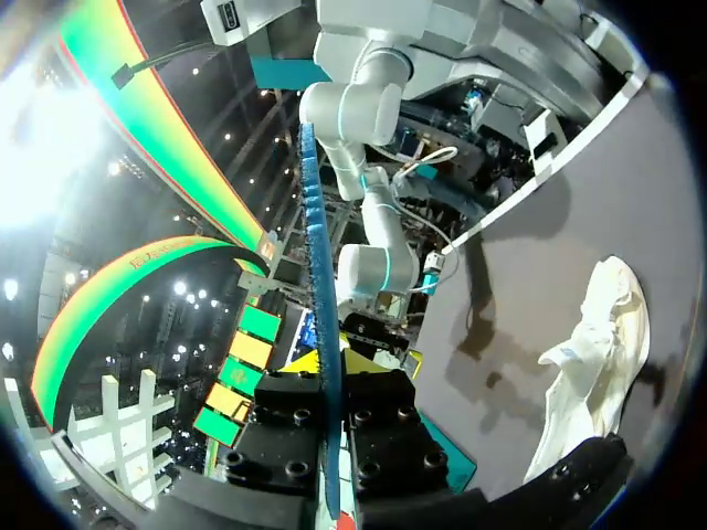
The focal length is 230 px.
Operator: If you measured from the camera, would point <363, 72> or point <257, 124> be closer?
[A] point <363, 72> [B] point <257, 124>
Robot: A
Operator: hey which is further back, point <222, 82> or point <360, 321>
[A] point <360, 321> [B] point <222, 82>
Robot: B
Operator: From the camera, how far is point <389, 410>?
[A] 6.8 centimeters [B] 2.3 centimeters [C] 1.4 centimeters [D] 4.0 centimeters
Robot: A
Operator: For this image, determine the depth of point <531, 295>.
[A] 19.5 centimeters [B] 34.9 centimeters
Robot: B
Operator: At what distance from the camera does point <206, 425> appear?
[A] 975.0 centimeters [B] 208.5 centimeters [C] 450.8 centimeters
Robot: C
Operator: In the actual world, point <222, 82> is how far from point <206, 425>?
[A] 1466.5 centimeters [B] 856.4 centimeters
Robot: B
